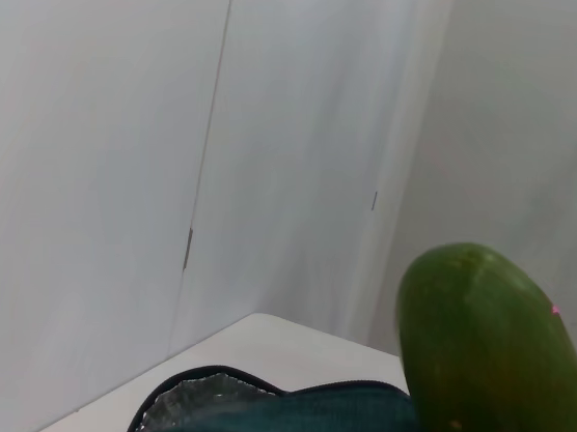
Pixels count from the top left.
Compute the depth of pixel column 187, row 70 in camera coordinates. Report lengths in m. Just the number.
0.532

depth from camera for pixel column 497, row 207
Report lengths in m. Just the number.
1.506

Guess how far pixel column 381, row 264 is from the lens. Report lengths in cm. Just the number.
154.9

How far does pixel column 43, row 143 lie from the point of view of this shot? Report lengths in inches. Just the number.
15.9

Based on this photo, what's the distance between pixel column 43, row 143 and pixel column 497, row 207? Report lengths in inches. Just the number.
50.4

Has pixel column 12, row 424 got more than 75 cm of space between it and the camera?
No.

